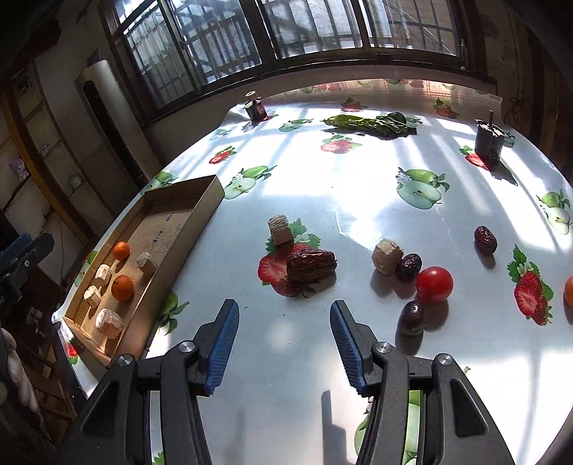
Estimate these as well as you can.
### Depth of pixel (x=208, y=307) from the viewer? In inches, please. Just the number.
7.9

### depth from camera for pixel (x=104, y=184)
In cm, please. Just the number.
142.8

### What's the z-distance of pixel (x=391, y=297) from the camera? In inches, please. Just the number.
6.3

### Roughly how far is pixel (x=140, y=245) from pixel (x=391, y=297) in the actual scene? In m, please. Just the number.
0.356

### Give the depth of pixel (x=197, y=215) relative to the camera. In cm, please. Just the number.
26.8

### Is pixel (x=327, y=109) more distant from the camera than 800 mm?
No.

